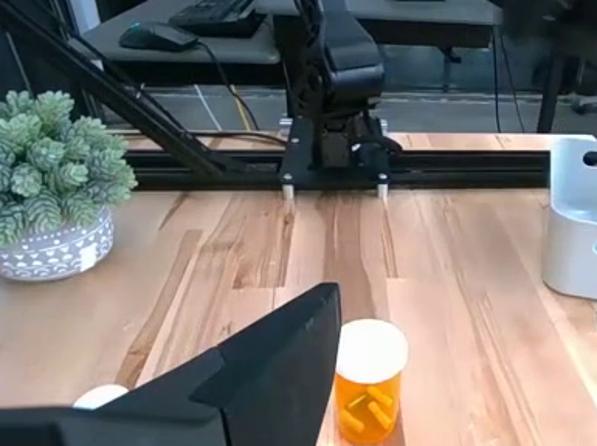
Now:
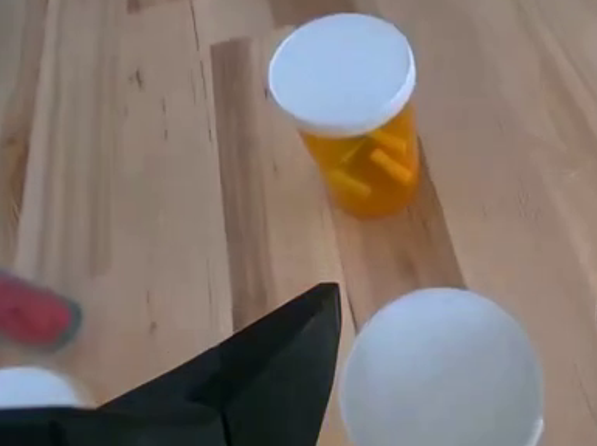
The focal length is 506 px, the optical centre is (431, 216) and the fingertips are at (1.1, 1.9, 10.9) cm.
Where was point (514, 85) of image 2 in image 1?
[465, 380]
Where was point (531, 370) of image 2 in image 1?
out of view
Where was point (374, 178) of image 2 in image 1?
[367, 419]
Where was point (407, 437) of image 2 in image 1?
out of view
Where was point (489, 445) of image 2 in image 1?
out of view
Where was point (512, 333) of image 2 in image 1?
out of view
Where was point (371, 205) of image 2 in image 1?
[361, 437]
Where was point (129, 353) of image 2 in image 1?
out of view
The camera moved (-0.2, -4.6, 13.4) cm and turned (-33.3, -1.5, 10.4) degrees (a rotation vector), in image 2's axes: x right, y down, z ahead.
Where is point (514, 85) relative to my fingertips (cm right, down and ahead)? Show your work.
Same point in image 1: (465, 380)
Lens distortion: small
Corrected for the turn = (465, 380) rotated by (33.3, 1.5, -10.4) degrees = (480, 69)
Disparity in x = 480 - 514 = -34 px
Pixels from centre = 480 - 431 = 49 px
Depth = (focal length × move right - pixels from centre × move ahead) / disparity = (506 × (-0.2) - 49 × 13.4) / (-34) = (-101.2 - 656.6) / (-34) = -757.8 / (-34) = 22.3 cm
Right of the camera = (x - centre x) × depth / focal length = (514 - 431) × 22.3 / 506 = 3.7 cm
Down from the camera = (y - centre y) × depth / focal length = (85 - 216) × 22.3 / 506 = -5.8 cm
Offset = (right, down, depth) - fingertips = (3.7, -5.8, 22.3) - (1.1, 1.9, 10.9) = (2.6, -7.7, 11.4) cm
If I closed now, would that point be between the fingertips? no
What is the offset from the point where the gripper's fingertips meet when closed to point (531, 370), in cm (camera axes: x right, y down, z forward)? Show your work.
Same point in image 1: out of view, so can't triangulate
Depth ≈ 10.9 cm
Right of the camera = (x - centre x) × depth / focal length = (531 - 431) × 10.9 / 506 = 2.2 cm
Down from the camera = (y - centre y) × depth / focal length = (370 - 216) × 10.9 / 506 = 3.3 cm
Offset = (right, down, depth) - fingertips = (2.2, 3.3, 10.9) - (1.1, 1.9, 10.9) = (1.1, 1.4, 0.0) cm
If I closed now, would that point be between the fingertips? maybe
